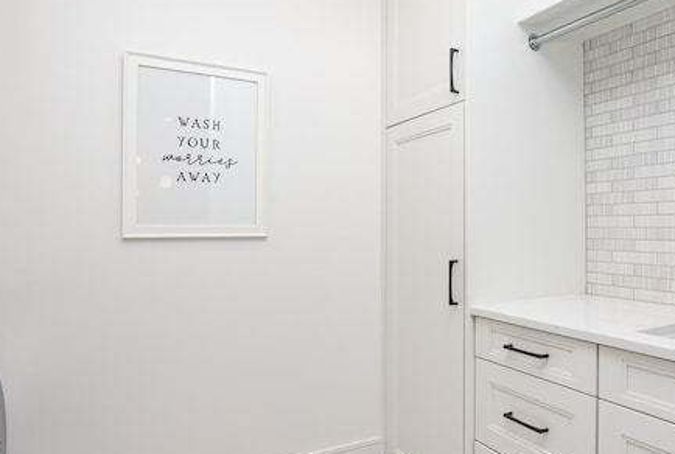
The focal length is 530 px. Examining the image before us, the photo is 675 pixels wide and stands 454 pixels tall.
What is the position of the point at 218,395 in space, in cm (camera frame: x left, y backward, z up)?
(46, -210, -67)

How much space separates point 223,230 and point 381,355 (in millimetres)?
899

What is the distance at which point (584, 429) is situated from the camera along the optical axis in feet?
4.38

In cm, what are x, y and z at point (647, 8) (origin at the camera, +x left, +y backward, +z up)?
(-106, -174, 75)

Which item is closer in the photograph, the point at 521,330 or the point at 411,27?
the point at 521,330

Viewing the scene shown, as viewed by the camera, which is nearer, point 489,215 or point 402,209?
point 489,215

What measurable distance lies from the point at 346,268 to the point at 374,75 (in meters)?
0.87

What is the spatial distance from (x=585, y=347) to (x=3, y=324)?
1.81 m

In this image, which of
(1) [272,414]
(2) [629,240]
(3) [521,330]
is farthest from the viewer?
(1) [272,414]

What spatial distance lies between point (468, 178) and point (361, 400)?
1.15m

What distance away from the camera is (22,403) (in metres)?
1.85

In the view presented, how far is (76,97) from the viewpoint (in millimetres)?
1950

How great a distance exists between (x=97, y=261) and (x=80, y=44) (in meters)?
0.75

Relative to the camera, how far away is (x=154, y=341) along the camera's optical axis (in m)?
2.02

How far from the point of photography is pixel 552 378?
1443mm

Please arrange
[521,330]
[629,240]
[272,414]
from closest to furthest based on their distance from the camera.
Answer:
[521,330]
[629,240]
[272,414]

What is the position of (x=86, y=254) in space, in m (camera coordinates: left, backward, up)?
(0.86, -1.94, -0.10)

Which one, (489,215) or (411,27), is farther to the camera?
(411,27)

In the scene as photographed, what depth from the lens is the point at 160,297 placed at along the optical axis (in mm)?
2031

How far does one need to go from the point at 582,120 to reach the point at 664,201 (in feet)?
1.61

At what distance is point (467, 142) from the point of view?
1.82 meters

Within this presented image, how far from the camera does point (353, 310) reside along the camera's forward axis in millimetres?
2341

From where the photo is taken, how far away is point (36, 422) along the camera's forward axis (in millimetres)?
1860
